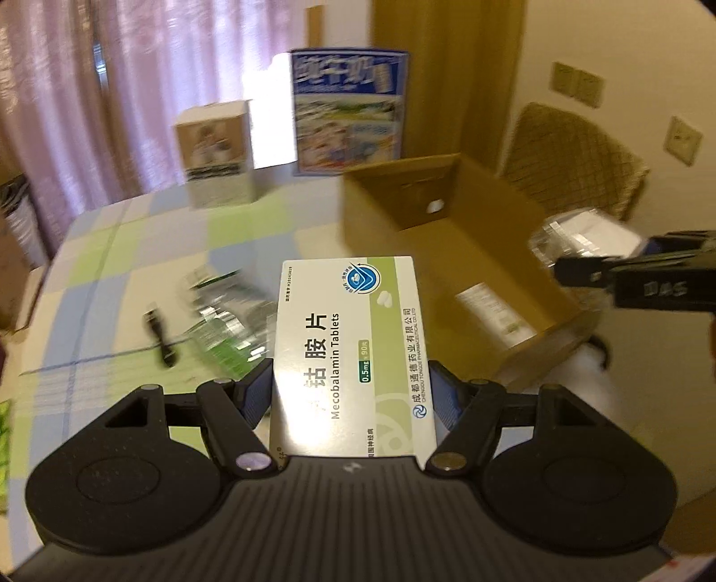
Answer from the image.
Query: Quick sanity check: pixel column 598, row 241 more than 8 cm out from the camera?
Result: yes
Query: How far from the camera would you say pixel column 553, row 92 is? Measure in cm. Number only.
Result: 69.5
Query: Estimate, in the real 3D scene, the distance from pixel column 553, row 92 to pixel column 172, row 72. Measure in cm. Number only.
Result: 141.2
Query: Find the depth of pixel column 300, row 250. Measure in cm. Number only.
Result: 51.1
Query: Need the farther of pixel column 172, row 72 and pixel column 205, row 257 from the camera.
Result: pixel column 172, row 72
Query: Camera distance of pixel column 357, row 14? Measure in cm. Number only.
Result: 60.5
Query: is pixel column 305, row 169 closer than 46 cm to the camera
Result: no
